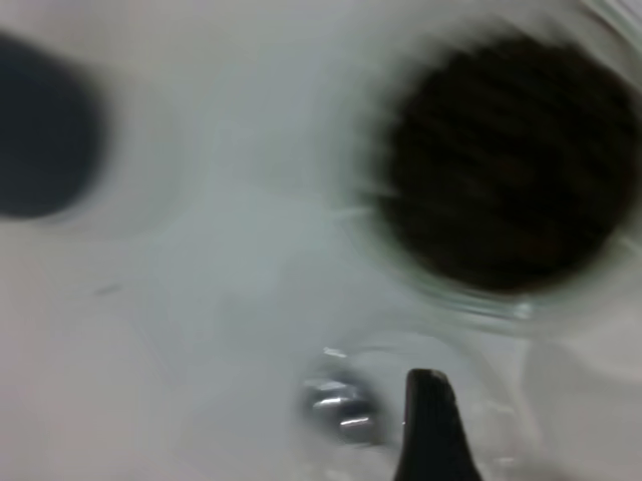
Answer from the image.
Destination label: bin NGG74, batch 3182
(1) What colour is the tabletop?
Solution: Pale grey-white
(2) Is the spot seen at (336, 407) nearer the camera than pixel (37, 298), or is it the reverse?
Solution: That would be the spot seen at (336, 407).
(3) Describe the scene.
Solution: A blurry close-up looks down on a pale surface holding a clear round container filled with something very dark. Below it is another clear round container with a small shiny, dark item in it, and a dark rounded object sits at the upper left. A narrow black finger, probably the gripper's, pokes in from the bottom edge.
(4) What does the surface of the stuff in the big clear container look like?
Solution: It looks dark and slightly mottled, with faint brownish patches.
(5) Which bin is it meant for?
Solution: NGG74
